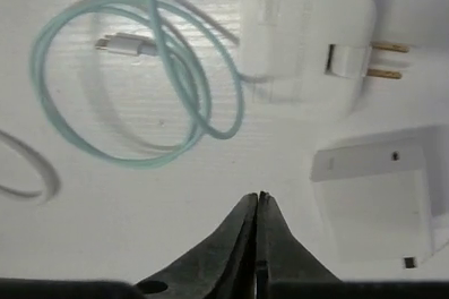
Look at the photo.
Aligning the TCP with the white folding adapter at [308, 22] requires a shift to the right.
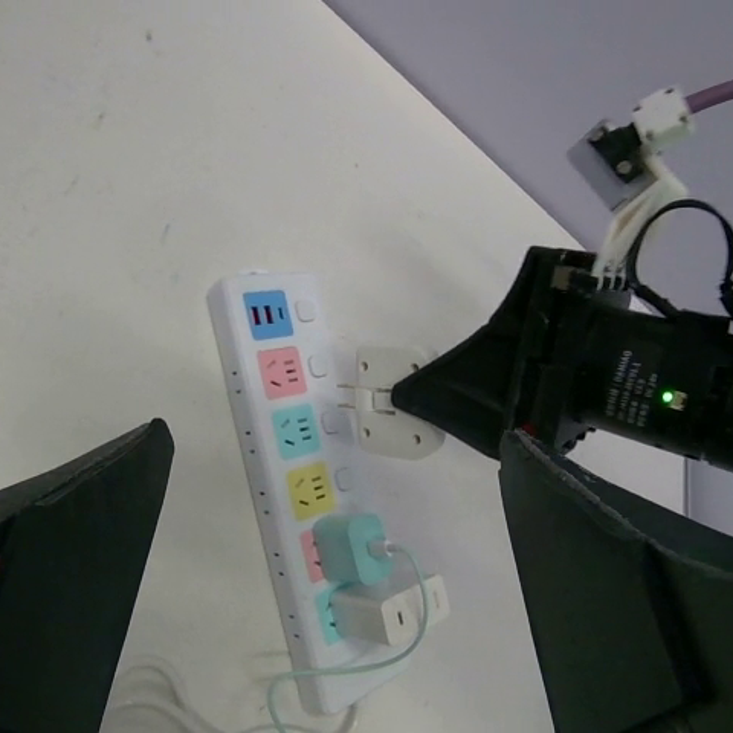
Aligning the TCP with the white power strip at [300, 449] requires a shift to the left.
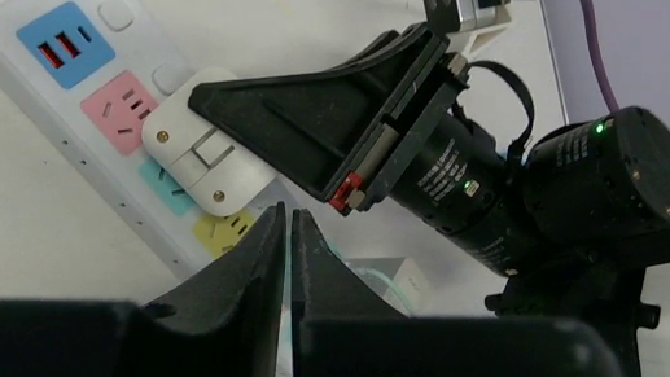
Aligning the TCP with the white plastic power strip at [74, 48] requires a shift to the left.
